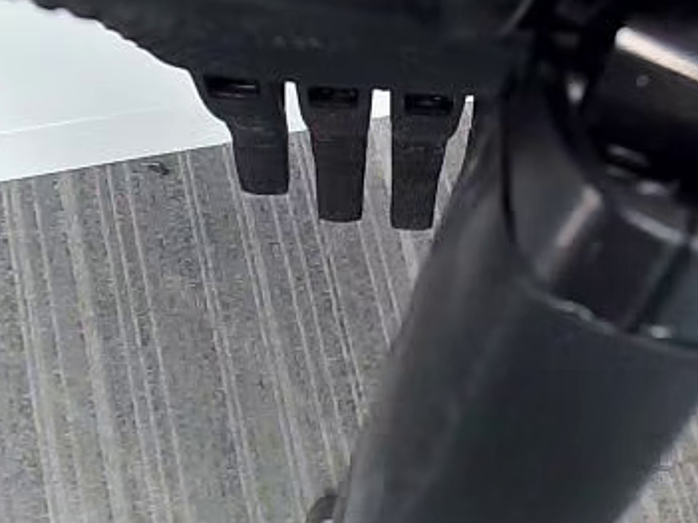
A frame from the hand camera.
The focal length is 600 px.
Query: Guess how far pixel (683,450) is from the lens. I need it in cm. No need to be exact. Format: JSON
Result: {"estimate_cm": 54}
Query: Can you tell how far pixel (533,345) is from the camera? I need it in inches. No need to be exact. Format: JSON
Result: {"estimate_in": 2}
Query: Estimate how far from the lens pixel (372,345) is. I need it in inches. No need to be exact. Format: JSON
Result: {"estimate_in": 24}
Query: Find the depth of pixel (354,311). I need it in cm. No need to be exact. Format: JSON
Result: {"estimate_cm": 62}
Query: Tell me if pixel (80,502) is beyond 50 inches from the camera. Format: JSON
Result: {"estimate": false}
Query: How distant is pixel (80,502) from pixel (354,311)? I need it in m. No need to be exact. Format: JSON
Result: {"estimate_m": 0.30}
